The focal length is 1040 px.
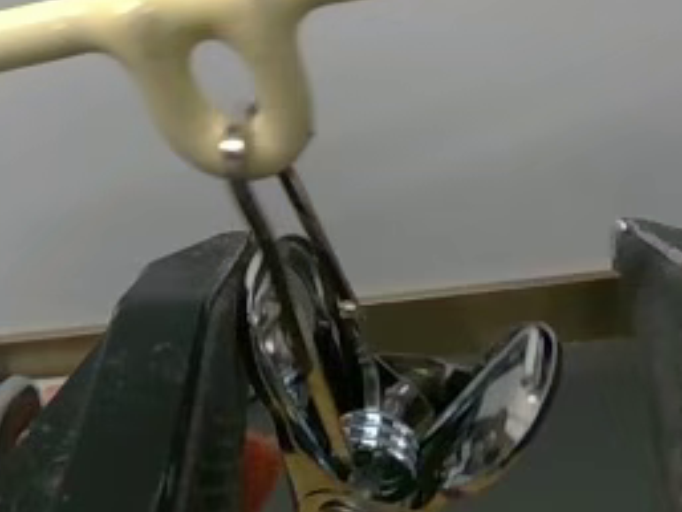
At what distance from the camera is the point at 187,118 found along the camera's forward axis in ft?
0.323

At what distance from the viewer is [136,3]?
94mm

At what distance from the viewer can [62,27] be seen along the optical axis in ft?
0.321

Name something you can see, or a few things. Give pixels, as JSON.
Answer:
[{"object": "end clip", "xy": [380, 447]}]

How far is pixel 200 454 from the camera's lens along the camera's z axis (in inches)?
2.91

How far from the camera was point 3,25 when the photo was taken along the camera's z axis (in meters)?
0.100

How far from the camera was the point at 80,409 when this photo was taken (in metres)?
0.074

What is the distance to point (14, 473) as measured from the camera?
0.230 feet

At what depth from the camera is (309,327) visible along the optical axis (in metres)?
0.108
